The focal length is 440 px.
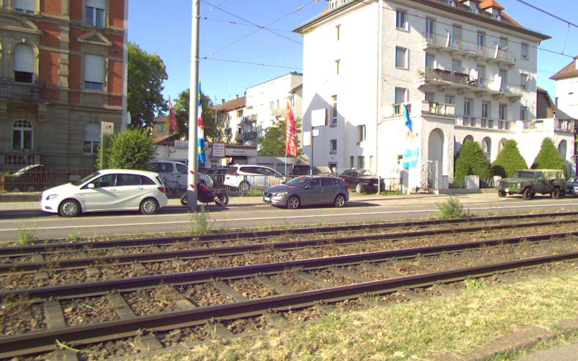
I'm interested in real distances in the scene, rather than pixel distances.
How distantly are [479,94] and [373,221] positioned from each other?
1482 inches

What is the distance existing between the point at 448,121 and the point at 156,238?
31649 mm

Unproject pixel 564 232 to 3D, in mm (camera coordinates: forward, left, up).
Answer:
(10793, -6616, -1209)

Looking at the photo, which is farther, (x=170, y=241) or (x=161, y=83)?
(x=161, y=83)

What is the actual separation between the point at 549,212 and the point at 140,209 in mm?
15197

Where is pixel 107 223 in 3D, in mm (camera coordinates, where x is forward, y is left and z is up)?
(12487, 5227, -1171)

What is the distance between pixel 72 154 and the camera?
2457 centimetres

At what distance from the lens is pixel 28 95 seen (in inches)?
910

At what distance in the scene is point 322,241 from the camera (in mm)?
8932

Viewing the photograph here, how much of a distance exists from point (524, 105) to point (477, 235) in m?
44.3

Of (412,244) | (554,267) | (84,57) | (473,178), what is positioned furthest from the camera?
(473,178)

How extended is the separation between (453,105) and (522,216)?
29.4 meters

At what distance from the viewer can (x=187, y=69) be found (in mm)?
18262

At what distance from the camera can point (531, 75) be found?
48947mm

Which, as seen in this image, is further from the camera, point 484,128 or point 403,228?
point 484,128

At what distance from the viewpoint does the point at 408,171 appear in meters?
34.7

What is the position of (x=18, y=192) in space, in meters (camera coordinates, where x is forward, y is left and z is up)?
(18.21, 11.46, -0.47)

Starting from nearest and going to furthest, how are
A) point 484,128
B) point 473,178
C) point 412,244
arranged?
point 412,244 → point 473,178 → point 484,128

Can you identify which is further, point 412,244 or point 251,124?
point 251,124

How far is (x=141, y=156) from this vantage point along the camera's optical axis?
20550 mm

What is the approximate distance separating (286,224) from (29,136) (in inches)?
929

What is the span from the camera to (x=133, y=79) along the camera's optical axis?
51.6 meters

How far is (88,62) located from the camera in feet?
82.1
